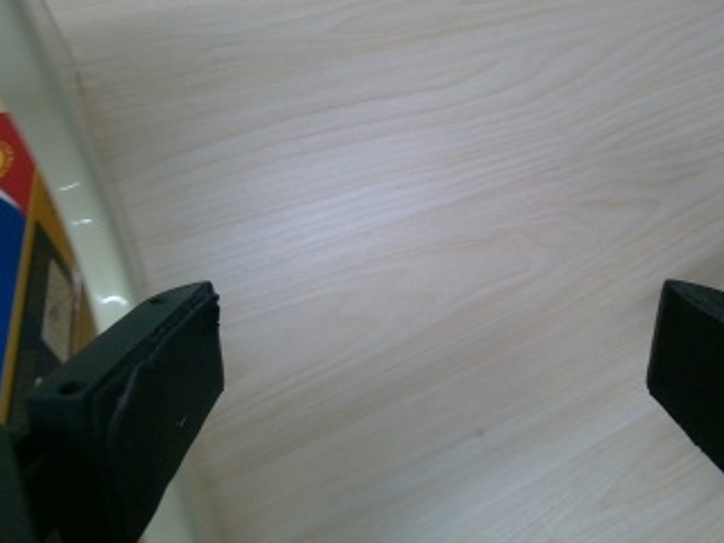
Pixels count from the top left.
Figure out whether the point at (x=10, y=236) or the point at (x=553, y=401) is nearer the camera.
The point at (x=10, y=236).
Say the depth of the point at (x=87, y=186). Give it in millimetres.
127 millimeters.
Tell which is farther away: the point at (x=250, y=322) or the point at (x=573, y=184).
The point at (x=573, y=184).
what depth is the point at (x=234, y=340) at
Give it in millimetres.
272 millimeters.
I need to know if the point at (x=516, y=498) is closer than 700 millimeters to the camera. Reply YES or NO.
YES.
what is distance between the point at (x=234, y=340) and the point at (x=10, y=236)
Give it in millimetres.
122 millimeters.
